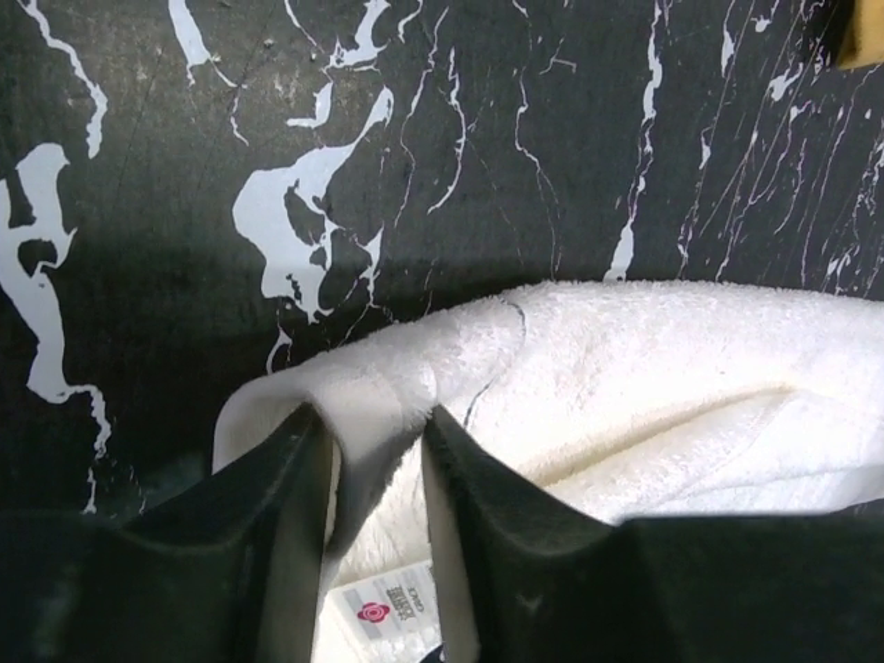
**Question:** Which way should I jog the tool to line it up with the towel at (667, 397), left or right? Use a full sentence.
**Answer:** To reach the towel at (667, 397), the hand has to go right.

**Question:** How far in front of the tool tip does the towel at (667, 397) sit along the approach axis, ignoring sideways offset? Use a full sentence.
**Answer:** Moving straight along its axis, the tool tip reaches the level of the towel at (667, 397) after 2.1 inches.

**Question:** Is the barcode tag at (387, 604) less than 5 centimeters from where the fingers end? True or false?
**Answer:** false

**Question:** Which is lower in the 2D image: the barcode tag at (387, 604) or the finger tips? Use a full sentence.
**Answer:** In the 2D image, the barcode tag at (387, 604) appears lower than the finger tips.

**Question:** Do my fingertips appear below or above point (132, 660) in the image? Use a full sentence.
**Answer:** The fingertips appear above point (132, 660) in the image.

